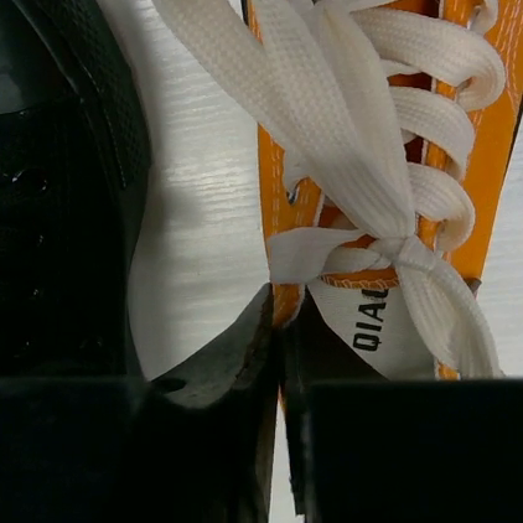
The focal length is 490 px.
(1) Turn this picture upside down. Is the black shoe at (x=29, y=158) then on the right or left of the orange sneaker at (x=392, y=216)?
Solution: right
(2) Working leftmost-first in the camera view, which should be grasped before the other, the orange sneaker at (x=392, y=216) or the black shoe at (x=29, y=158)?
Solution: the black shoe
